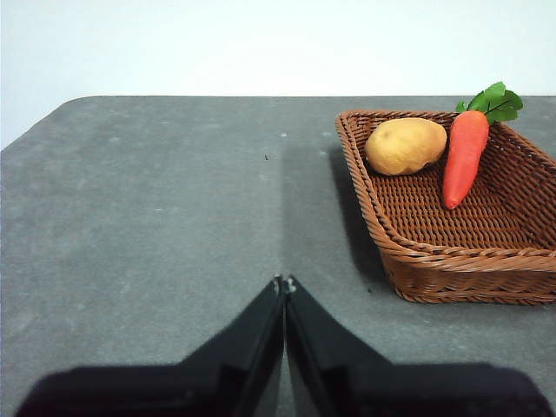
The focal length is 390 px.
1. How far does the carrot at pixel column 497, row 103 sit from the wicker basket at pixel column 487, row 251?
26.6 centimeters.
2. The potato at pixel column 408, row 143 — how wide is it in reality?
6.1 centimeters.
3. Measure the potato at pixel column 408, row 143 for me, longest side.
8.9 centimeters.
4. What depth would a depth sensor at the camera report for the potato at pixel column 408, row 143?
41.0 centimeters.
